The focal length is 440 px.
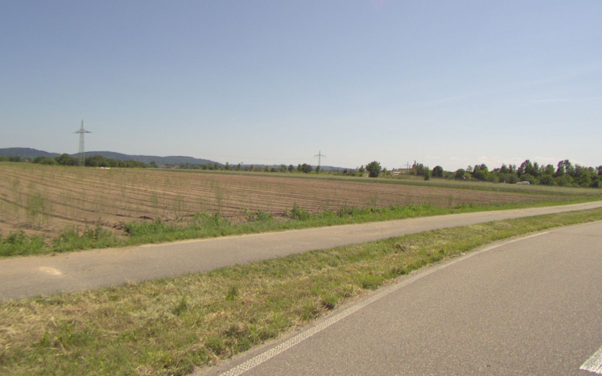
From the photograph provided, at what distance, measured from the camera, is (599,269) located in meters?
8.80

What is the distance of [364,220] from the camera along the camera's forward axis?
17457 mm

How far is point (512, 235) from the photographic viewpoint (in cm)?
1423

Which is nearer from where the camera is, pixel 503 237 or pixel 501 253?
pixel 501 253

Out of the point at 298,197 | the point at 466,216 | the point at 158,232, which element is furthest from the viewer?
the point at 298,197

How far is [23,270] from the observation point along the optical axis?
6763 millimetres

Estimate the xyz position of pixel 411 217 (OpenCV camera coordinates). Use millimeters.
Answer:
(4891, 1279, 20276)

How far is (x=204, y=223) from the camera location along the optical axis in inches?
490

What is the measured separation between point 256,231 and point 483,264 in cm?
609

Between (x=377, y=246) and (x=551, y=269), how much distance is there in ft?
11.9

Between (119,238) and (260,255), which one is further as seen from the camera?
(119,238)

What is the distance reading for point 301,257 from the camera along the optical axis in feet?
29.1

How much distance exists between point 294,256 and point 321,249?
3.57 ft

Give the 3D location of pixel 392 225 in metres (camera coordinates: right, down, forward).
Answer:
(3.32, 1.32, 16.57)

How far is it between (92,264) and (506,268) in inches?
295

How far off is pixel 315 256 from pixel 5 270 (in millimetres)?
5550

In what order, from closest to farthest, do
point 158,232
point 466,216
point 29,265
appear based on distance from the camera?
point 29,265 → point 158,232 → point 466,216

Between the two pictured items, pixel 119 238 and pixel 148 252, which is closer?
pixel 148 252

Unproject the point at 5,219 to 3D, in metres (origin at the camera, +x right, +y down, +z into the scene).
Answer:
(-9.65, 0.98, 13.68)

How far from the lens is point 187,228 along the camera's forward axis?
11.9m

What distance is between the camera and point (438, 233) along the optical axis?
14103mm

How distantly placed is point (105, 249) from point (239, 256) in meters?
2.88

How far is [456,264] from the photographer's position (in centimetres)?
901
